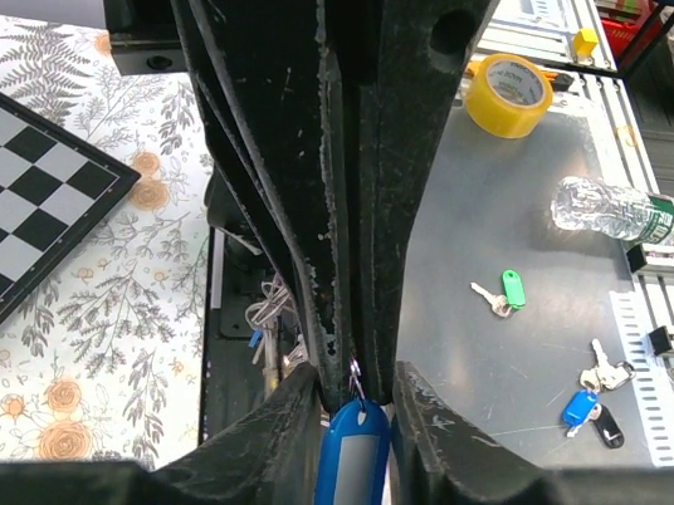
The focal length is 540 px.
the blue tag @ <347, 499> lateral position vs fingertips	0.2 centimeters to the left
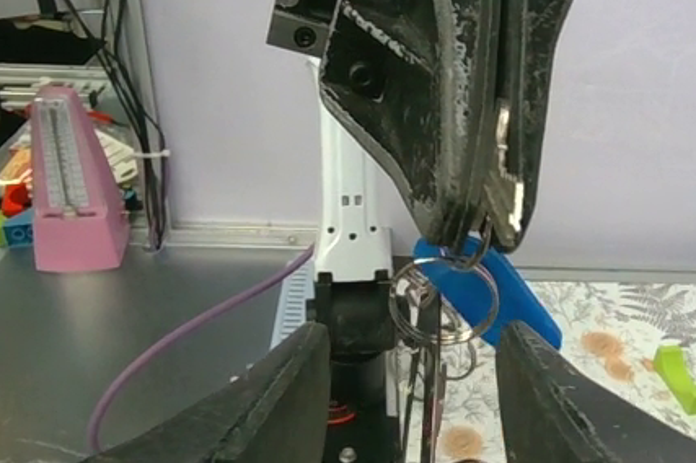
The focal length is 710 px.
the blue tag lateral position vs fingertips	0.9 centimeters to the right
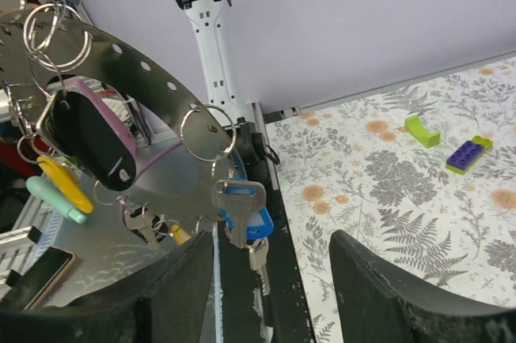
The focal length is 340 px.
the silver key @ <233, 199> lateral position vs fingertips	2.2 centimeters to the left
